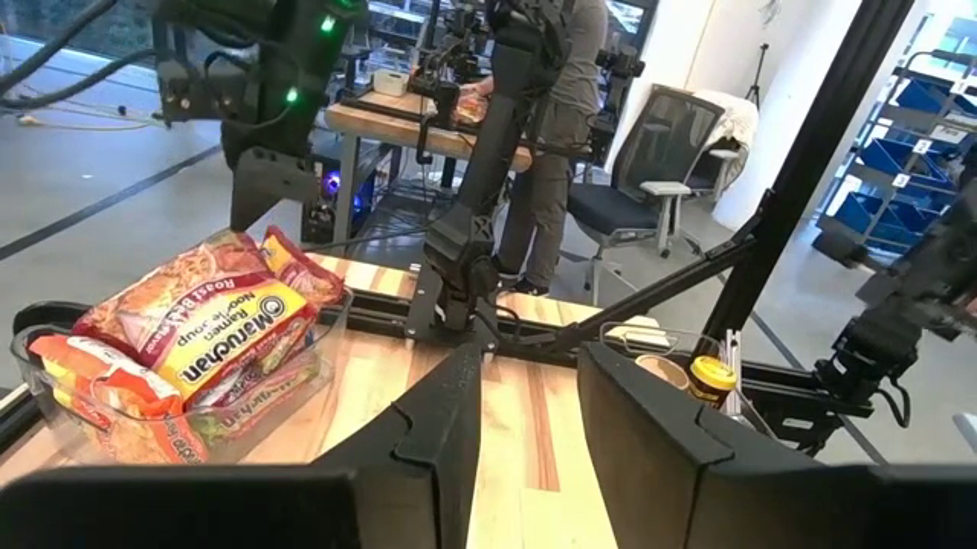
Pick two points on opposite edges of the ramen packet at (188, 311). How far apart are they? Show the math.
Physical size ~ 11.0 cm
Edges: (160, 266), (228, 374)
Size in pixels = sqrt((228 - 160)**2 + (374 - 266)**2) = 128 px
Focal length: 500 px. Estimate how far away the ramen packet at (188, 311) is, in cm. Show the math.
Distance from the camera = focal length * physical size / size in pixels = 500 * 11.0 / 128 = 43.0 cm
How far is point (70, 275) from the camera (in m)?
2.027
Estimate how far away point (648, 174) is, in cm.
271.0
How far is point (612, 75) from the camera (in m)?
1.840
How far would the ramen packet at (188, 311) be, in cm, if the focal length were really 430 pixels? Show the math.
Distance from the camera = focal length * physical size / size in pixels = 430 * 11.0 / 128 = 37.0 cm
